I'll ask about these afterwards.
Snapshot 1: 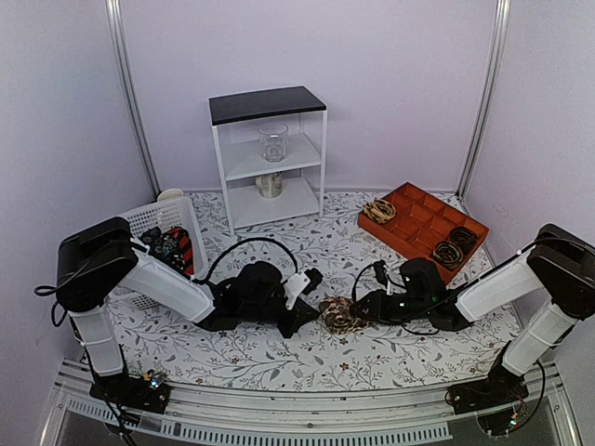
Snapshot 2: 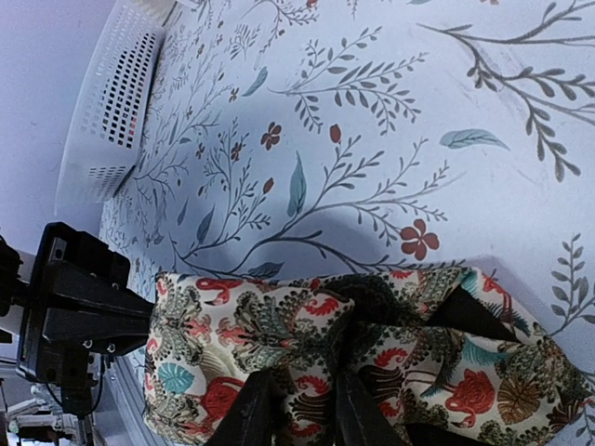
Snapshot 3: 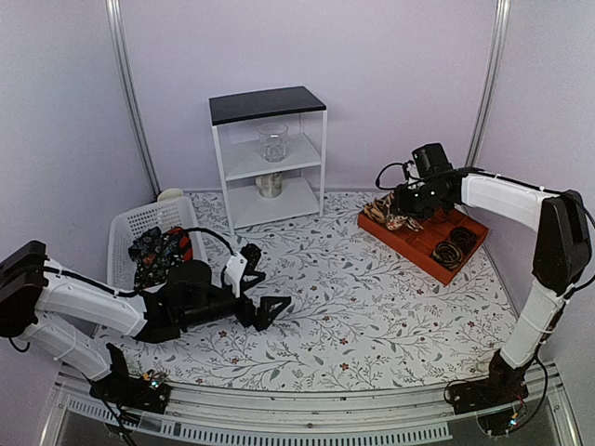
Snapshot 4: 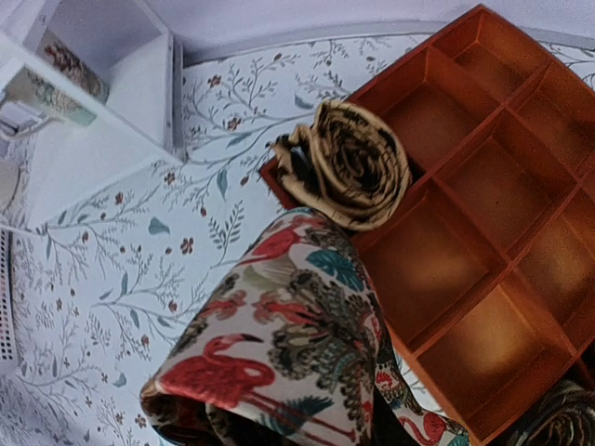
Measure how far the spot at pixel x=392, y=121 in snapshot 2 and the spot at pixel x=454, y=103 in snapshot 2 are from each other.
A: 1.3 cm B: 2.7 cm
B
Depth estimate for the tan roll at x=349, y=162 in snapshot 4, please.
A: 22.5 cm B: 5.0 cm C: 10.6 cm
A
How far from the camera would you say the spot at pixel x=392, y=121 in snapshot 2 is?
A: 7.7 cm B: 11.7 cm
B
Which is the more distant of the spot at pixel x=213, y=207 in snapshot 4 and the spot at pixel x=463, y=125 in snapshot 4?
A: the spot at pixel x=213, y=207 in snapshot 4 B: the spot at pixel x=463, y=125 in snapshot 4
A
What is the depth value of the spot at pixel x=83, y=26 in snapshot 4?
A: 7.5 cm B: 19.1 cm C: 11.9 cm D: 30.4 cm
D
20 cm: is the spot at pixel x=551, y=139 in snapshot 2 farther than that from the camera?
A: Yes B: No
B
